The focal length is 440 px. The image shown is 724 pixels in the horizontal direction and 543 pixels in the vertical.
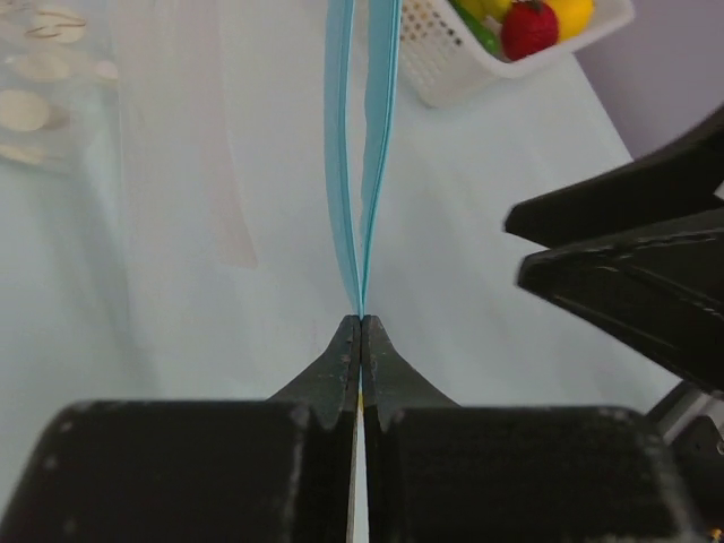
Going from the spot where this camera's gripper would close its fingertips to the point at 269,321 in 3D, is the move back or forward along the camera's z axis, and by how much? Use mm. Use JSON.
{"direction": "forward", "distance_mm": 165}

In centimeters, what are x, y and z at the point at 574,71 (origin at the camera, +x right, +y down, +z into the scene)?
(30.5, -27.8, 63.5)

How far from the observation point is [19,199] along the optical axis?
0.269m

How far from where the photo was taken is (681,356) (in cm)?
14.6

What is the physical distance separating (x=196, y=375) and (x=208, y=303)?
0.048 m

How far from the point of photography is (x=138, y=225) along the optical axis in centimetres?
29.6

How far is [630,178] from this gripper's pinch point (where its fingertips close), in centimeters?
14.1

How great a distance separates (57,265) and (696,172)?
1.118ft

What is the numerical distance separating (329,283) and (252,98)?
168mm

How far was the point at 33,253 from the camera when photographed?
10.35 inches

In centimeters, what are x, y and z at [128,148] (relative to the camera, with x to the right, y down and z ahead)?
(-16.4, -8.1, 31.0)

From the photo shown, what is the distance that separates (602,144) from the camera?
601 millimetres

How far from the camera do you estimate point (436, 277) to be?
1.294 ft

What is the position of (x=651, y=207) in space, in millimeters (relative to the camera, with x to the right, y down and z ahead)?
(130, -26, 197)

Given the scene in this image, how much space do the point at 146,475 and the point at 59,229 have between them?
0.300 meters

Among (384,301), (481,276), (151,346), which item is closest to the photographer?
(151,346)

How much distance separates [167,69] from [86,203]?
12.9 centimetres

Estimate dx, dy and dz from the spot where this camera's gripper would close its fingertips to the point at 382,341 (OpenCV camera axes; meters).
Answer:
(0.007, 0.003, -0.028)

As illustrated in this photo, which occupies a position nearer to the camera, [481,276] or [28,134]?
[28,134]

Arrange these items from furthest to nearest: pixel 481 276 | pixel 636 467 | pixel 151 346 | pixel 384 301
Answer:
1. pixel 481 276
2. pixel 384 301
3. pixel 151 346
4. pixel 636 467

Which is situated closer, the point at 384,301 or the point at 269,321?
the point at 269,321

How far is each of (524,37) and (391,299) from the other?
0.365 m

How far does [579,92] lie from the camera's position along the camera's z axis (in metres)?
0.624

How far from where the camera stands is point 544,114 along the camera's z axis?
56.2 cm

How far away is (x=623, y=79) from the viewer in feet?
2.139

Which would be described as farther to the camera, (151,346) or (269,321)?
(269,321)

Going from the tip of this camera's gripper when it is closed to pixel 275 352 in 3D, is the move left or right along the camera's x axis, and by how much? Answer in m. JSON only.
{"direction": "left", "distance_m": 0.059}
